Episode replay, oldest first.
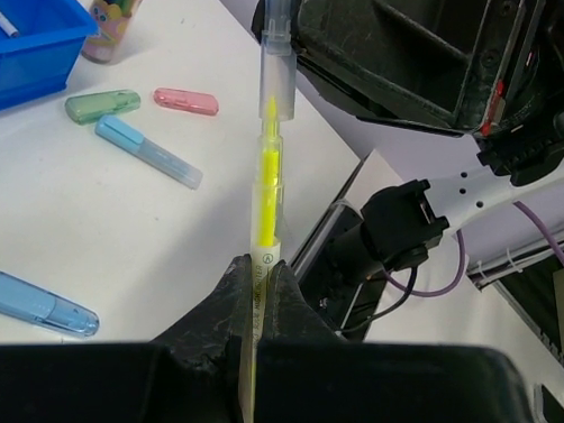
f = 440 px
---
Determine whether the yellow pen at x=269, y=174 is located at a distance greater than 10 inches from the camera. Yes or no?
No
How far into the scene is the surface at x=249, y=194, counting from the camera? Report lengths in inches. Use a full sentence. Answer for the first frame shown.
Along the camera's viewing axis, the surface at x=249, y=194 is 21.1 inches out.
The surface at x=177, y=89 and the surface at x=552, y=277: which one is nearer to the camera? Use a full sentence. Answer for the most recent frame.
Depth-wise, of the surface at x=177, y=89 and the surface at x=552, y=277, the nearer is the surface at x=177, y=89.
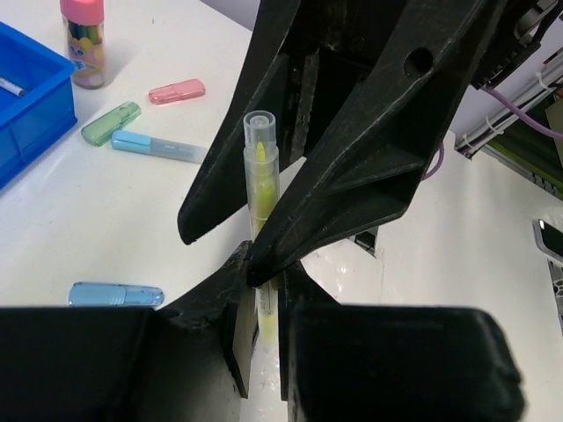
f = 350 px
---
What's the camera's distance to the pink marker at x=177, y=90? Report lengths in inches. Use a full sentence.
From the viewpoint of this photo, the pink marker at x=177, y=90 is 19.4 inches away.
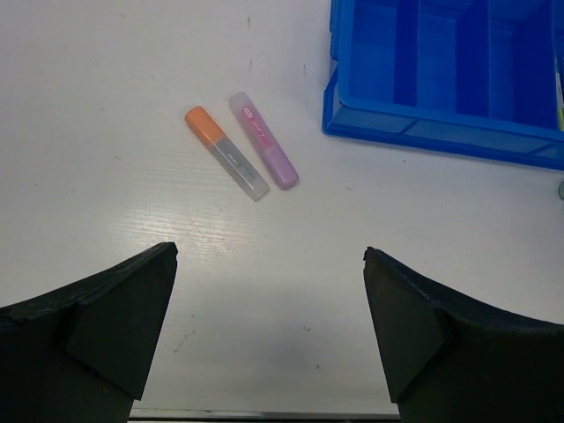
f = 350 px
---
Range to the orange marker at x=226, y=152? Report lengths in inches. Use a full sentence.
From the viewpoint of this photo, the orange marker at x=226, y=152 is 14.4 inches away.
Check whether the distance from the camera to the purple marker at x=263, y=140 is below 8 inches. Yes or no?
No
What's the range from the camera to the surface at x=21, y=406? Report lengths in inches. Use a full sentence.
Seen from the camera, the surface at x=21, y=406 lies at a depth of 2.6 inches.
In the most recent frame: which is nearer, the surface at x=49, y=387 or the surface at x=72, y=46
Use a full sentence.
Of the surface at x=72, y=46 and the surface at x=49, y=387, the one nearer the lens is the surface at x=49, y=387.
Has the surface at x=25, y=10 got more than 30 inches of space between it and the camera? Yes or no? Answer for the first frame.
No
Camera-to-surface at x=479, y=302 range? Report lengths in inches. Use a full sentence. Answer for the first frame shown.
The estimated depth of the surface at x=479, y=302 from the camera is 30.8 inches.
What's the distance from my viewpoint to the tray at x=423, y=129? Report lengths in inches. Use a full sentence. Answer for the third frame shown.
The distance between the lens and the tray at x=423, y=129 is 14.5 inches.
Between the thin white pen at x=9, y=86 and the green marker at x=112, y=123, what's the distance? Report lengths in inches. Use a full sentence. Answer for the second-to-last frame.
The segment joining the thin white pen at x=9, y=86 and the green marker at x=112, y=123 has a length of 4.5 inches.
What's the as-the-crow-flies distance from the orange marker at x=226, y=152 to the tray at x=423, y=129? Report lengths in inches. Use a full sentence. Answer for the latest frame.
The estimated distance from the tray at x=423, y=129 to the orange marker at x=226, y=152 is 8.3 inches.
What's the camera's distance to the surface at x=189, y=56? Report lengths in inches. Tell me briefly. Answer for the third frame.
The surface at x=189, y=56 is at a depth of 15.4 inches.
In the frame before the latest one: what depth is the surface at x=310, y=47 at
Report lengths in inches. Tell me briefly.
The scene depth at the surface at x=310, y=47 is 5.2 inches.
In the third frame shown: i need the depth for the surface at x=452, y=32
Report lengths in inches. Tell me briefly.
The scene depth at the surface at x=452, y=32 is 17.4 inches.
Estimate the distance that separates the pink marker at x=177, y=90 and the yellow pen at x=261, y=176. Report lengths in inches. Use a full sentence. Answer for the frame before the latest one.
The segment joining the pink marker at x=177, y=90 and the yellow pen at x=261, y=176 has a length of 17.5 inches.
